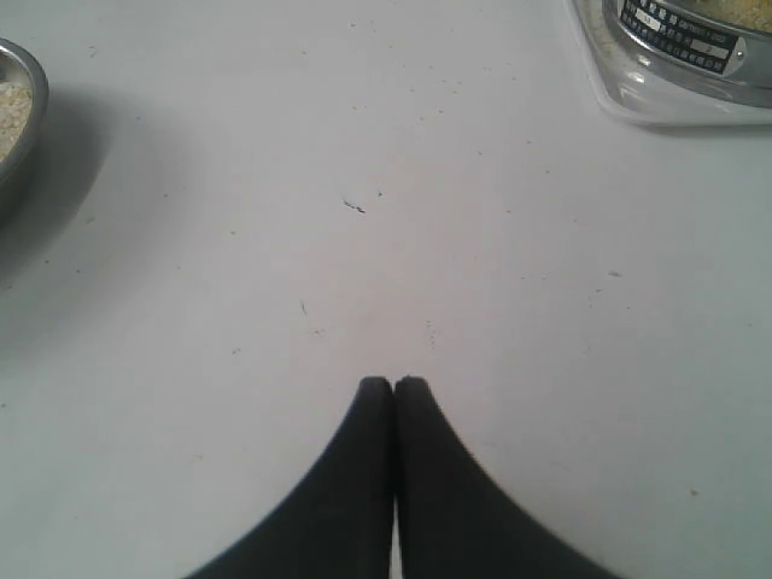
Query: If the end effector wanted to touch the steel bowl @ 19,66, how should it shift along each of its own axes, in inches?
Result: 8.6 left, 2.2 up and 10.7 forward
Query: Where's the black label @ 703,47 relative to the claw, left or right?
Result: right
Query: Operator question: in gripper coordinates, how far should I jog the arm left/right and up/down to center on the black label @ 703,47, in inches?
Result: 7.2 right and 2.6 up
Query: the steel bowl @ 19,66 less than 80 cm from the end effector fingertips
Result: yes
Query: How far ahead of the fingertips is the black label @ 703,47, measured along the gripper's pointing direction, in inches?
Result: 10.5
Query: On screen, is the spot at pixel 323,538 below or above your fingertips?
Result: below
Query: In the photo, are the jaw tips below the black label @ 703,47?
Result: yes
